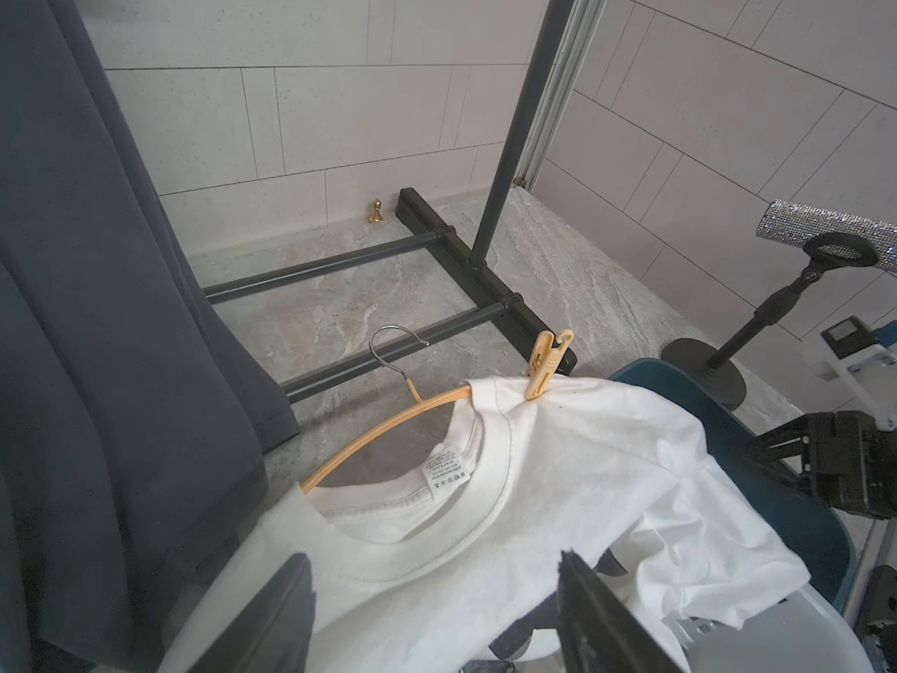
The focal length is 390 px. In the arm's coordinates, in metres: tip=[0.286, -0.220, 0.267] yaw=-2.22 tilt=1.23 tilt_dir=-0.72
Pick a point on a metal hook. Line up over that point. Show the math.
Metal hook: pixel (408, 331)
Going straight down, the gripper lands at: (386, 646)
Gap right in the image ≈ 0.009 m
Gap up in the image ≈ 0.303 m
Image right, in the arm's axes = (cos(yaw), sin(yaw)) = (cos(-2.22), sin(-2.22)) = (-0.605, -0.797)
Image up, in the arm's axes = (-sin(yaw), cos(yaw)) = (0.797, -0.605)
Move = gap right · image right + gap up · image up = 0.009 · (-0.605, -0.797) + 0.303 · (0.797, -0.605) = (0.236, -0.190) m
New position = tip + move = (0.286, -0.220) + (0.236, -0.190) = (0.522, -0.410) m
Distance to move = √(0.236² + (-0.190)²) = 0.303 m
Lined up to begin with (within 0.02 m)? 0.303 ≥ 0.02, so no
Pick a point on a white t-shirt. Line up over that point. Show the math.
White t-shirt: pixel (588, 465)
Going straight down, the gripper lands at: (386, 646)
Gap right in the image ≈ 0.137 m
Gap up in the image ≈ 0.102 m
Image right, in the arm's axes = (cos(yaw), sin(yaw)) = (cos(-2.22), sin(-2.22)) = (-0.605, -0.797)
Image up, in the arm's axes = (-sin(yaw), cos(yaw)) = (0.797, -0.605)
Move = gap right · image right + gap up · image up = 0.137 · (-0.605, -0.797) + 0.102 · (0.797, -0.605) = (-0.002, -0.171) m
New position = tip + move = (0.286, -0.220) + (-0.002, -0.171) = (0.284, -0.391) m
Distance to move = √((-0.002)² + (-0.171)²) = 0.171 m
Lined up to begin with (within 0.02 m)? 0.171 ≥ 0.02, so no
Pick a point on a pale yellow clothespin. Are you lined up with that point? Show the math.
Pale yellow clothespin: pixel (546, 357)
Going straight down, the gripper lands at: (386, 646)
Gap right in the image ≈ 0.110 m
Gap up in the image ≈ 0.175 m
Image right, in the arm's axes = (cos(yaw), sin(yaw)) = (cos(-2.22), sin(-2.22)) = (-0.605, -0.797)
Image up, in the arm's axes = (-sin(yaw), cos(yaw)) = (0.797, -0.605)
Move = gap right · image right + gap up · image up = 0.110 · (-0.605, -0.797) + 0.175 · (0.797, -0.605) = (0.073, -0.194) m
New position = tip + move = (0.286, -0.220) + (0.073, -0.194) = (0.359, -0.414) m
Distance to move = √(0.073² + (-0.194)²) = 0.207 m
Lined up (within 0.02 m)? 0.207 ≥ 0.02, so no
